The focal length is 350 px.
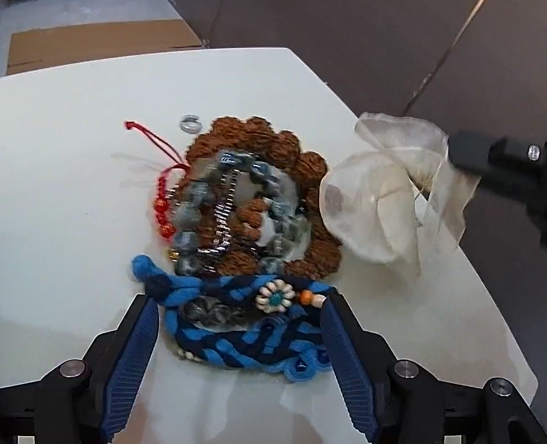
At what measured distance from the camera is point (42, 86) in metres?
0.17

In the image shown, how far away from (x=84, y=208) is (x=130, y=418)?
95mm

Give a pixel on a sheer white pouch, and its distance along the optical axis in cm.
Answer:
(379, 204), 13.4 cm

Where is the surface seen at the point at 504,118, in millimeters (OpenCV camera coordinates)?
(366, -156, 434)

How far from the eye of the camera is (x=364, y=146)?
0.805ft

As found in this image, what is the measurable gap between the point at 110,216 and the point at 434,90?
56.5cm

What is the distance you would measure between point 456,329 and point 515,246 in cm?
40.2

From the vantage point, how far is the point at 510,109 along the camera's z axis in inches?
16.56

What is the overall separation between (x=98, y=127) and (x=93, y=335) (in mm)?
117

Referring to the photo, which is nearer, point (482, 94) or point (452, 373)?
point (452, 373)

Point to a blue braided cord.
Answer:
[235, 344]

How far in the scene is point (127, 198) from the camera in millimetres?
154

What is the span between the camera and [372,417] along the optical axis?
6.9 cm

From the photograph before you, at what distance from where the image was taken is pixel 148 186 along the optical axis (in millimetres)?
162

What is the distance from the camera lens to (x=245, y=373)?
130 millimetres

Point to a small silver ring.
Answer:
(189, 124)

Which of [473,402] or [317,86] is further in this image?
[317,86]

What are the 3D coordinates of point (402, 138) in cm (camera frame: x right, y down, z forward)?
(5.5, -3.4, 13.5)

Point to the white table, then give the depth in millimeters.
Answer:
(39,170), 142 millimeters

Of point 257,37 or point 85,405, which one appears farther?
point 257,37

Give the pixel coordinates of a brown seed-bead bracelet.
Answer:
(262,137)

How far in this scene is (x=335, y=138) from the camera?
23.8 cm

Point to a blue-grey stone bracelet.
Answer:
(190, 209)
